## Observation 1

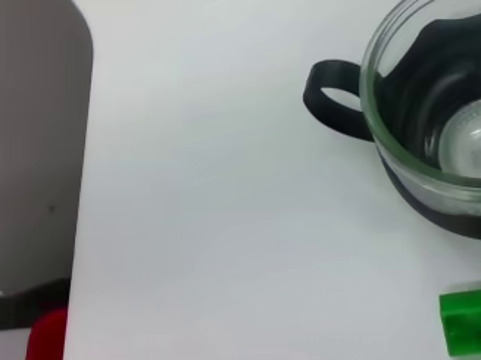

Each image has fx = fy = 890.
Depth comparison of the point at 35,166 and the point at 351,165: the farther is the point at 35,166.
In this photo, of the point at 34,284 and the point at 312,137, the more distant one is the point at 34,284.
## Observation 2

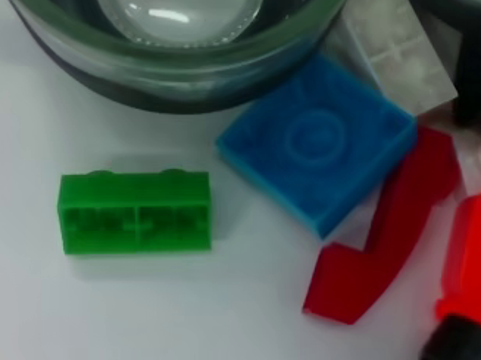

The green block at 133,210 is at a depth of 19.1 cm.
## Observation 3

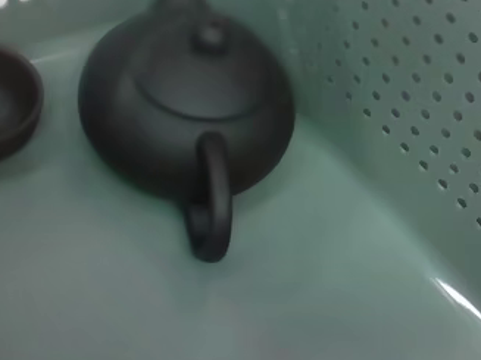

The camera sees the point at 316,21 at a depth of 35.0 cm.
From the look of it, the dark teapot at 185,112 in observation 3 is 32.0 cm from the camera.
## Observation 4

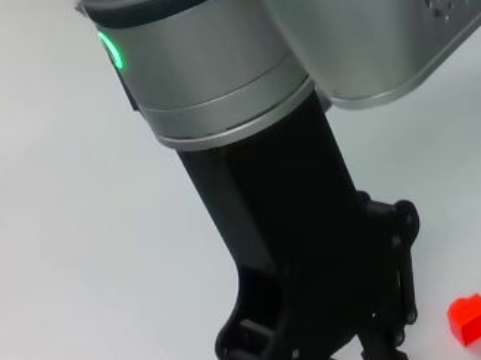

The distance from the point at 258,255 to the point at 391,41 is 9.9 cm.
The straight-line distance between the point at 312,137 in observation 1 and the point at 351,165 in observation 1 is 1.9 cm.
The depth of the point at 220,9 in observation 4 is 21.9 cm.
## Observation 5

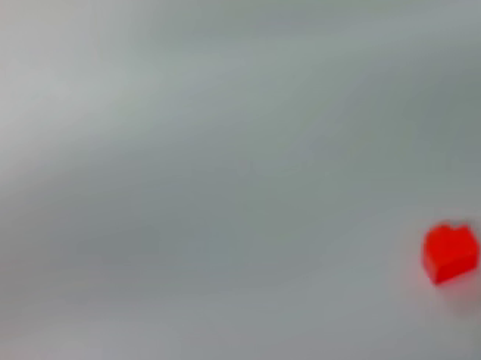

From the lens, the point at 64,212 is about 32.6 cm away.
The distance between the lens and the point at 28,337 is 30.5 cm.
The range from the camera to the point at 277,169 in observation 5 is 32.0 cm.
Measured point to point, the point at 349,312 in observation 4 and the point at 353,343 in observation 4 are 10.4 cm apart.
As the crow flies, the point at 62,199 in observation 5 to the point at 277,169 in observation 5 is 7.9 cm.
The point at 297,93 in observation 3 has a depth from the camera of 38.0 cm.
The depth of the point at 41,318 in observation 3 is 30.9 cm.
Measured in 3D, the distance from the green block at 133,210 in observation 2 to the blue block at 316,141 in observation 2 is 4.3 cm.
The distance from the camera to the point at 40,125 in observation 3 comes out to 35.4 cm.
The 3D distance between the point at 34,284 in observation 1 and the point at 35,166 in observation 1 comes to 28.5 cm.
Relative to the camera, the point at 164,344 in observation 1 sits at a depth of 29.7 cm.
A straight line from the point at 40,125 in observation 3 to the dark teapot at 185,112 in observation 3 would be 6.8 cm long.
